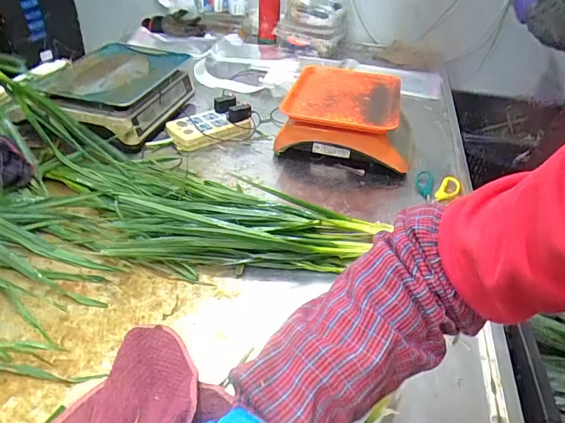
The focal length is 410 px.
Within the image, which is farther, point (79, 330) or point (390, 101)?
point (390, 101)

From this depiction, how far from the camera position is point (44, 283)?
1.898 ft

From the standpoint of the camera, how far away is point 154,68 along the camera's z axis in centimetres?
100.9

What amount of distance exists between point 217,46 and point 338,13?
435 millimetres

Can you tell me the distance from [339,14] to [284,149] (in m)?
0.740

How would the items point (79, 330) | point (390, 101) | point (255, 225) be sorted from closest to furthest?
point (79, 330) → point (255, 225) → point (390, 101)

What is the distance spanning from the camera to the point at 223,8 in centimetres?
140.7

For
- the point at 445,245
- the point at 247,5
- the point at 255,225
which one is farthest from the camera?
the point at 247,5

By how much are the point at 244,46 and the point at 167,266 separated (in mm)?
1006

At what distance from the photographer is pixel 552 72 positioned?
4.883 ft

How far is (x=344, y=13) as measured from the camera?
1459mm

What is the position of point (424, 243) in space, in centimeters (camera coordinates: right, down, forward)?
(12.2, 2.7, 35.2)

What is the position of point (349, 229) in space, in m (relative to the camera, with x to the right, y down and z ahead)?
(0.111, 0.030, 0.677)

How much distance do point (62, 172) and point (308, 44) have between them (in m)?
0.920

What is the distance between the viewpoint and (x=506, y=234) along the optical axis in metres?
0.283

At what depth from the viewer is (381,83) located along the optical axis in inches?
39.06

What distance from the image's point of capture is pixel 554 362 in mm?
604

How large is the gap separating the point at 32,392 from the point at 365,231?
1.645 ft

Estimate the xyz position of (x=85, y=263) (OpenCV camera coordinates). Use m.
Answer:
(-0.296, 0.078, 0.617)

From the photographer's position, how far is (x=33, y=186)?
0.739 m

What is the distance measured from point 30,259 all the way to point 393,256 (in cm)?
54.3

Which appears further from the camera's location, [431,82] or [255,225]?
[431,82]

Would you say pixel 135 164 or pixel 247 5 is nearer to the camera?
pixel 135 164
